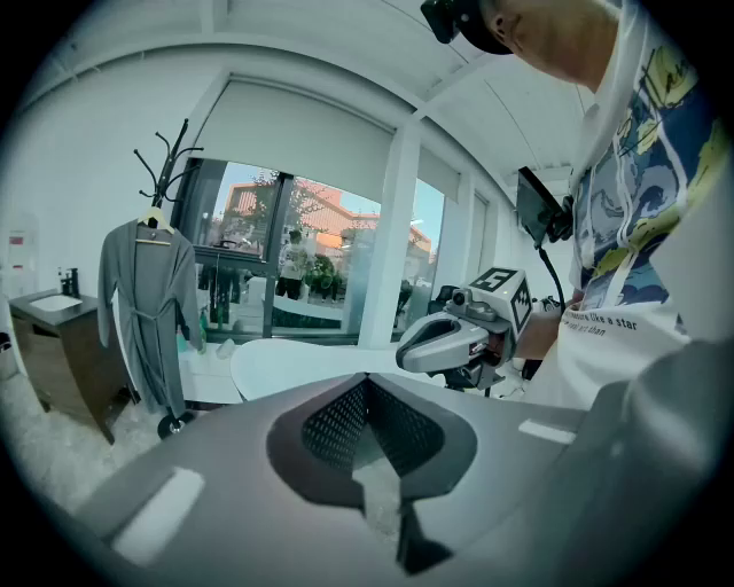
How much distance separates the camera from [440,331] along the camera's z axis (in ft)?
0.702

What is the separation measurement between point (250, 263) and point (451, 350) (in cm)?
129.8

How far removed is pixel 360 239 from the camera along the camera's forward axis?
1521mm

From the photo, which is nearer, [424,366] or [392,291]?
[424,366]

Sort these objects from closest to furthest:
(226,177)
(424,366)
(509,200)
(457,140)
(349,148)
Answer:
(424,366) → (226,177) → (349,148) → (457,140) → (509,200)

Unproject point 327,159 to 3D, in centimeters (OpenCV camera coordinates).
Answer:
(-29.7, -98.5, 110.0)

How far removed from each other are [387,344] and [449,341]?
1.355 m

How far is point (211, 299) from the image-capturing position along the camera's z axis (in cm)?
101.9

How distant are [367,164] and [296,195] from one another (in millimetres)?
636

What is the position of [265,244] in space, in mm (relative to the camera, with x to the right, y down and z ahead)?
(-730, -333, 1121)

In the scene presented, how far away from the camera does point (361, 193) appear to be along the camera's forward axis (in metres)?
1.274

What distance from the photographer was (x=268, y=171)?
3.359 ft

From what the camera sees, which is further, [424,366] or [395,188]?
[395,188]

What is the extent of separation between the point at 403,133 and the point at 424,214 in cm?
86.6

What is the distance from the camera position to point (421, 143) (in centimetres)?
142.3

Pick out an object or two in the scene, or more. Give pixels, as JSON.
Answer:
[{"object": "robe", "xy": [150, 311]}]

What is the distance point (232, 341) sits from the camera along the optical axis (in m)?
0.988

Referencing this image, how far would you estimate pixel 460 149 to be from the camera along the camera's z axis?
1476mm
